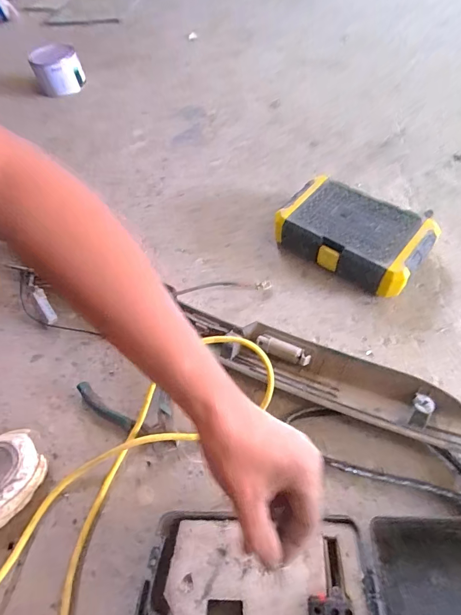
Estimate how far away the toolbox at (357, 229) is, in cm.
59.6
